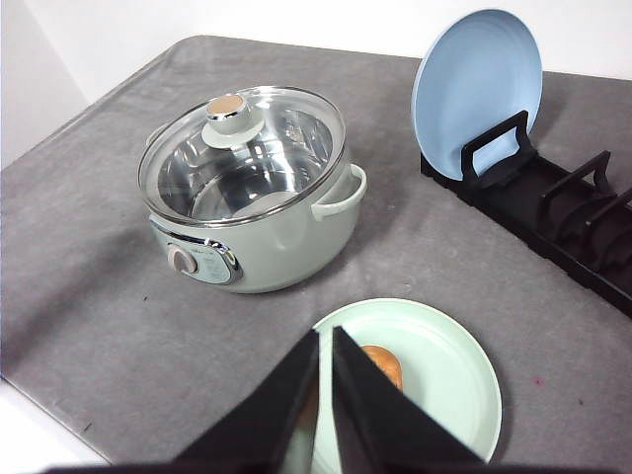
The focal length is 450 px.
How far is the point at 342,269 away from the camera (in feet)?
1.78

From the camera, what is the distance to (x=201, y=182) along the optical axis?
0.58 m

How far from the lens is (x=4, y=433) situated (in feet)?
1.55

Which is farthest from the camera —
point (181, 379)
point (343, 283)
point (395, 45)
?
point (395, 45)

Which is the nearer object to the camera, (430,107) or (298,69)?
(430,107)

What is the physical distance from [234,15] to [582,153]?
0.77 meters

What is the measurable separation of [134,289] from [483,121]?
0.50 m

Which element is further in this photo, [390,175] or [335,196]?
[390,175]

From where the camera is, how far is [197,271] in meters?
0.47

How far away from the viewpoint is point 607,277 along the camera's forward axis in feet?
1.49

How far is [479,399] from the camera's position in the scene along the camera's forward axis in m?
0.41

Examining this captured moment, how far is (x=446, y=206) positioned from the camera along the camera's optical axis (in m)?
0.58

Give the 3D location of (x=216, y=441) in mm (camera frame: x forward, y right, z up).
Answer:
(73, -17, -33)

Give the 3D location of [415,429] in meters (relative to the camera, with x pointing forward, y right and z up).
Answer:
(0.076, 0.015, -0.033)

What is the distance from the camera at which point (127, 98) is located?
3.038ft

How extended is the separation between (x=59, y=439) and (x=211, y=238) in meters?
0.26

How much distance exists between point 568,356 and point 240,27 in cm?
92.5

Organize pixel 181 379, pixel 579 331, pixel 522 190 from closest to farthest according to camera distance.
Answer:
pixel 579 331, pixel 181 379, pixel 522 190

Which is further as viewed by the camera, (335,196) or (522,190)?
(522,190)

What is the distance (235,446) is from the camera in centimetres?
7.1

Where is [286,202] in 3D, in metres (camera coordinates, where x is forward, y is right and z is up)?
(0.433, -0.037, 0.032)

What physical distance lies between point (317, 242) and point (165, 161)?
0.718ft

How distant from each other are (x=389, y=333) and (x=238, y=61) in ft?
2.37
